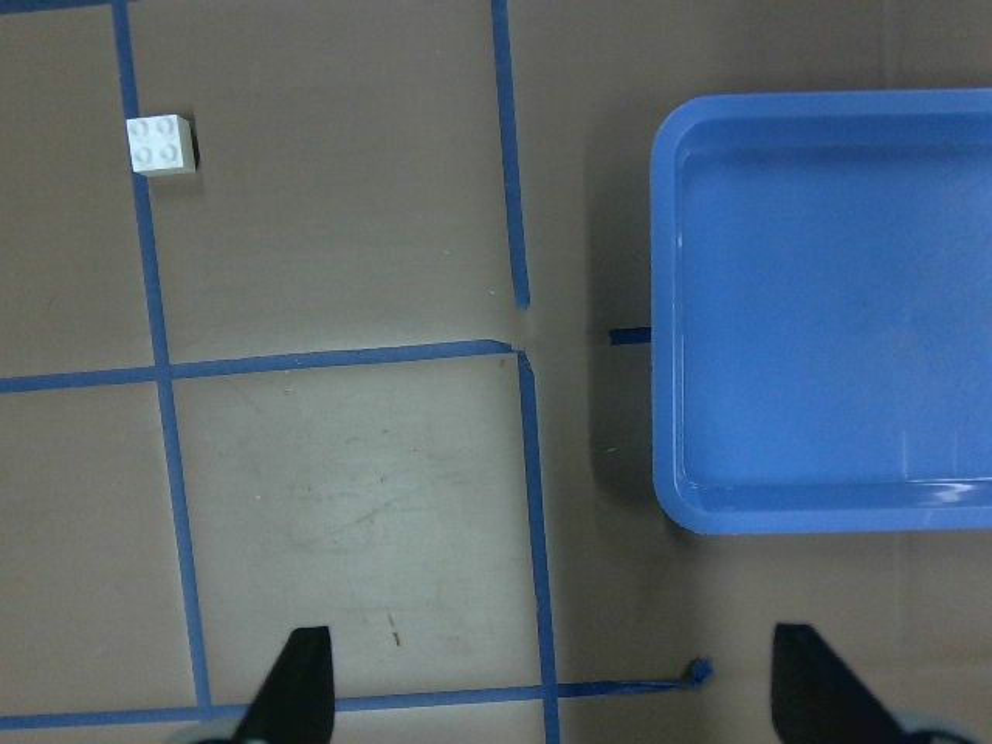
Q1. Which side edge of the image is the blue tray at pixel [822, 220] close to, left or right?
A1. Right

Q2. For someone behind the camera facing the same way, is the block at pixel [160, 140] on their right-hand side?
A2. No

